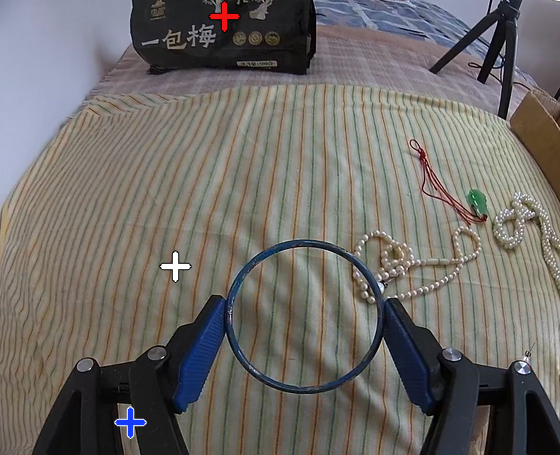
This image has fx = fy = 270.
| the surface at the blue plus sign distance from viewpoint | 104 millimeters. |
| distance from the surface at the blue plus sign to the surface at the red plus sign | 364 millimeters. |
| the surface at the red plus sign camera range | 222 millimeters. |
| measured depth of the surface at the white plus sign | 151 millimeters. |
